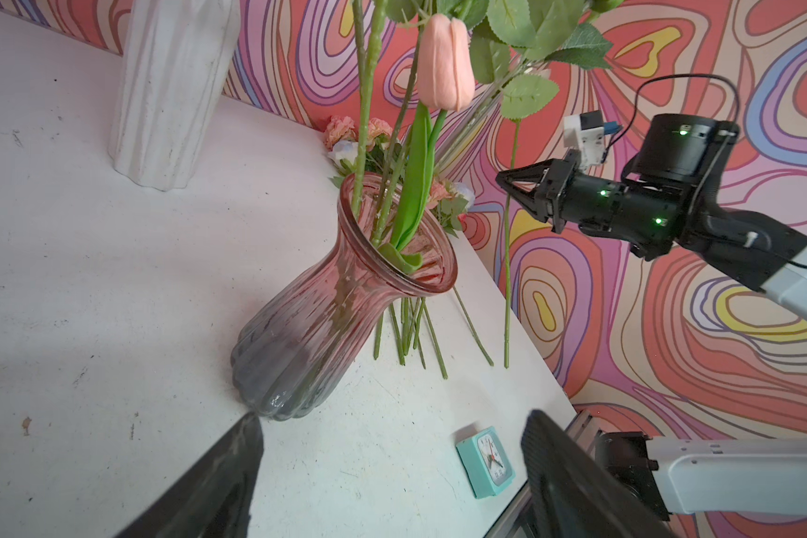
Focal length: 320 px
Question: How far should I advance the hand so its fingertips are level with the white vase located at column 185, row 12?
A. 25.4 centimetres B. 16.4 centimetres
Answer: A

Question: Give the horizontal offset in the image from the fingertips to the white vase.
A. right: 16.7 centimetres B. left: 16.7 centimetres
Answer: B

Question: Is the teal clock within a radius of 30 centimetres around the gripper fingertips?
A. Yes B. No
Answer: B

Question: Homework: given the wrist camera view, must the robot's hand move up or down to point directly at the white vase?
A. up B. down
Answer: A

